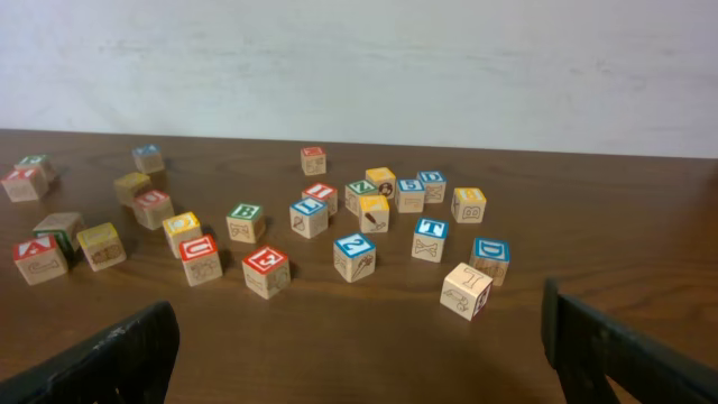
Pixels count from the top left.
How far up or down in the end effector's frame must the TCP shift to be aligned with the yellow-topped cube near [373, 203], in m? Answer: down: 0.098
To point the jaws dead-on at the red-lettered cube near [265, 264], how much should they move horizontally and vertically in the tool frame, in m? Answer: left: 0.079, down: 0.109
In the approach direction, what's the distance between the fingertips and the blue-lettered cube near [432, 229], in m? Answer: 0.245
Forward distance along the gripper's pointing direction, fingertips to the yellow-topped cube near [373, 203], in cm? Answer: 29.0
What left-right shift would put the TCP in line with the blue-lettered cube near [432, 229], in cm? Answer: right: 7.4
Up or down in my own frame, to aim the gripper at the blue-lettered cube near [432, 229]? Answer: down
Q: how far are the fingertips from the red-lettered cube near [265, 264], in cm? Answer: 23.4
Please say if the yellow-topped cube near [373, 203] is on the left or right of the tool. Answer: right
